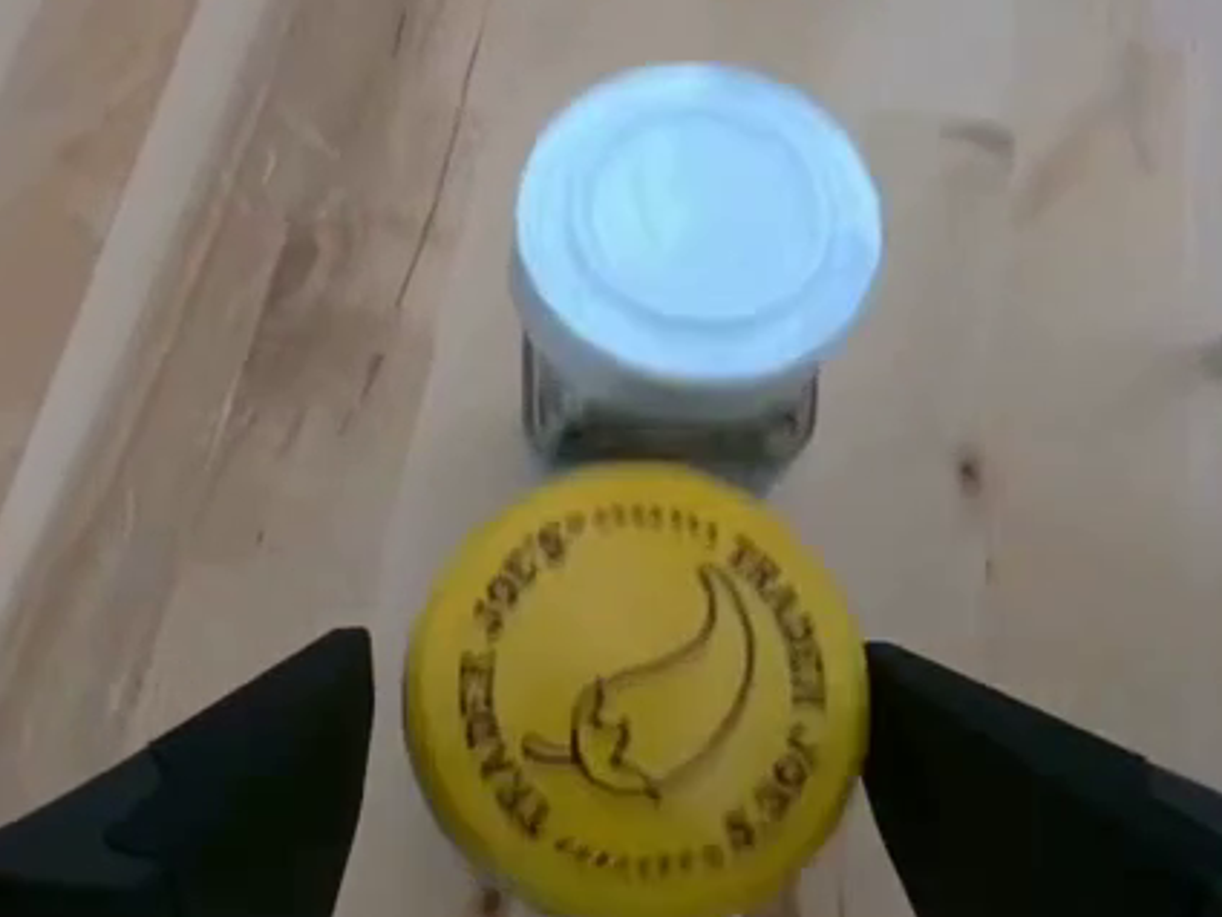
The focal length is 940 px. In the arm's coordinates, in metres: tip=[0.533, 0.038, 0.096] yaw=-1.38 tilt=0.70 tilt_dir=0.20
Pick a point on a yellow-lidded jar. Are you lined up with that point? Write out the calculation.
Yellow-lidded jar: pixel (632, 699)
Where the gripper would land if lowered straight down: (618, 677)
Offset right in the image ≈ 0.000 m
Offset up in the image ≈ -0.005 m
Image right, in the arm's axes = (cos(yaw), sin(yaw)) = (cos(-1.38), sin(-1.38)) = (0.190, -0.982)
Image up, in the arm's axes = (-sin(yaw), cos(yaw)) = (0.982, 0.190)
Move = offset right × image right + offset up × image up = 0.000 × (0.190, -0.982) + (-0.005) × (0.982, 0.190) = (-0.005, -0.001) m
New position = tip + move = (0.533, 0.038) + (-0.005, -0.001) = (0.528, 0.037) m
Distance to move = √((-0.005)² + (-0.001)²) = 0.005 m
Lined up (within 0.02 m)? 0.005 < 0.02, so yes
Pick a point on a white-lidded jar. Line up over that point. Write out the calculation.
White-lidded jar: pixel (698, 229)
Where the gripper would land if lowered straight down: (618, 677)
Offset right in the image ≈ 0.010 m
Offset up in the image ≈ 0.051 m
Image right, in the arm's axes = (cos(yaw), sin(yaw)) = (cos(-1.38), sin(-1.38)) = (0.190, -0.982)
Image up, in the arm's axes = (-sin(yaw), cos(yaw)) = (0.982, 0.190)
Move = offset right × image right + offset up × image up = 0.010 × (0.190, -0.982) + 0.051 × (0.982, 0.190) = (0.052, 0.000) m
New position = tip + move = (0.533, 0.038) + (0.052, 0.000) = (0.585, 0.038) m
Distance to move = √(0.052² + 0.000²) = 0.052 m
Lined up already (within 0.02 m)? 0.052 ≥ 0.02, so no
